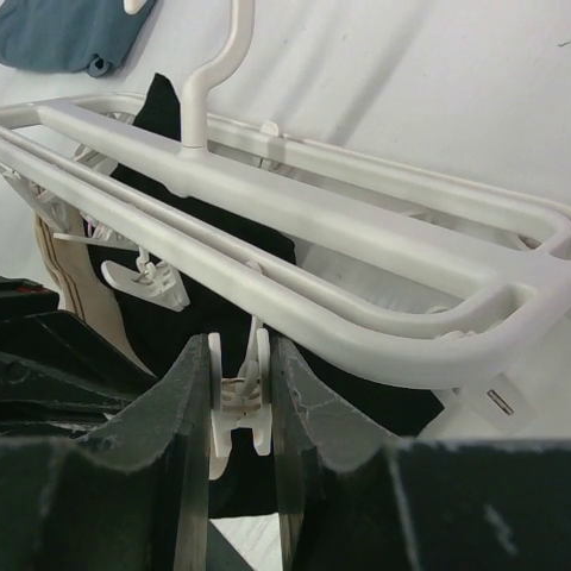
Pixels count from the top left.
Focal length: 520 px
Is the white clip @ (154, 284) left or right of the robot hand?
Left
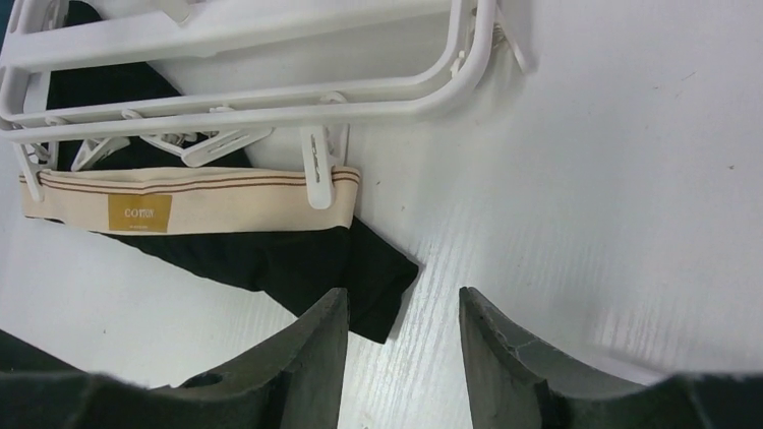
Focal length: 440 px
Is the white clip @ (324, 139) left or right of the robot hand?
Left
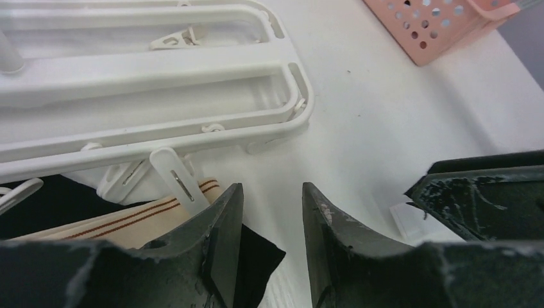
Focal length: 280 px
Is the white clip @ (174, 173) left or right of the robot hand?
Left
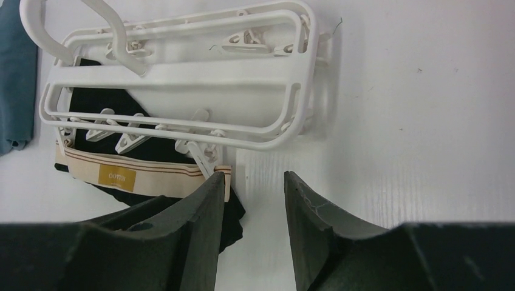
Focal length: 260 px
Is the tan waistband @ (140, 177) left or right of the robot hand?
Left
